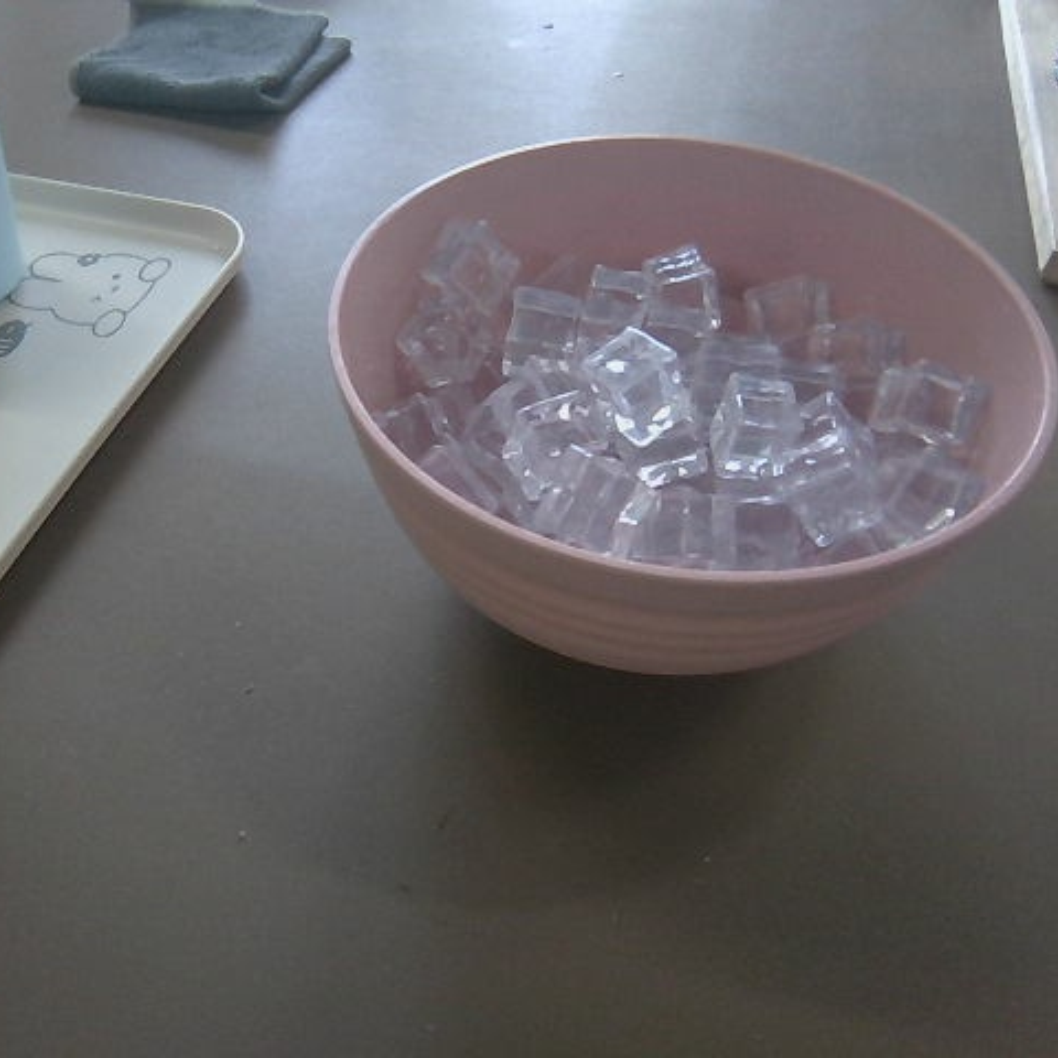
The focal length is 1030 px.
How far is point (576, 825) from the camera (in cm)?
28.6
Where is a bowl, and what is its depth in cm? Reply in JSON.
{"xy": [613, 199], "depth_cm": 35.4}
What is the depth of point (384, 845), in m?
0.283
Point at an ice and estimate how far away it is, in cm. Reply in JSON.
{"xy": [926, 402], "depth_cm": 29.5}
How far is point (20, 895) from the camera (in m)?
0.275
